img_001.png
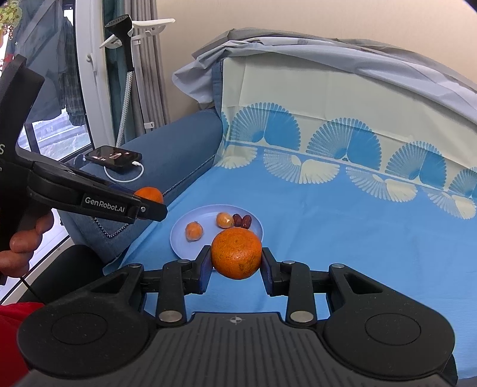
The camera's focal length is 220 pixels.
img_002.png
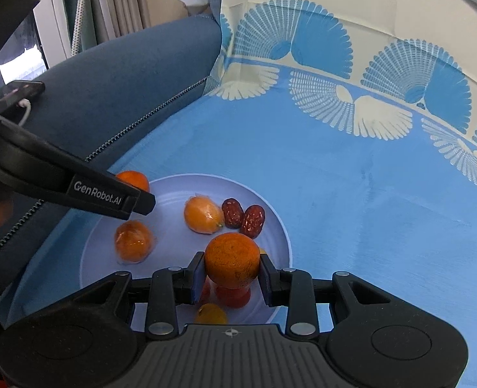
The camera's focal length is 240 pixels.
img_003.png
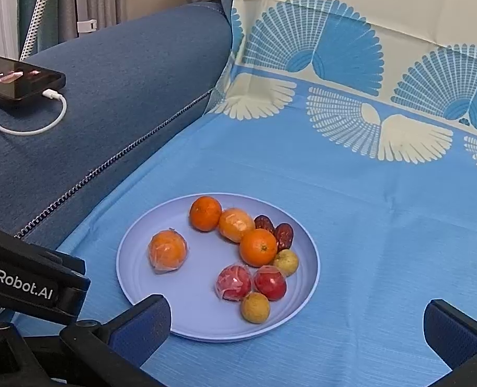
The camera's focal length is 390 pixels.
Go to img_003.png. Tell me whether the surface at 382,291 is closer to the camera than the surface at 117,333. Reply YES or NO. NO
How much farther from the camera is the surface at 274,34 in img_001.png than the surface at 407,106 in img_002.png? 270 mm
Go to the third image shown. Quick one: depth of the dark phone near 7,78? approx. 373 mm
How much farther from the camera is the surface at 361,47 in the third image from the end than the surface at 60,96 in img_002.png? 349 mm
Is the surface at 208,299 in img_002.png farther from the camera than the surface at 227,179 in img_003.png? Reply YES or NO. NO
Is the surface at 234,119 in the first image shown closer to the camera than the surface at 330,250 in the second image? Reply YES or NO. NO
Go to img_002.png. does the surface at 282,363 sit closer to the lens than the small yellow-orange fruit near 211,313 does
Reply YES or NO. YES
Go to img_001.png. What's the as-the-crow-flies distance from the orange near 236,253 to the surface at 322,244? approx. 389 mm
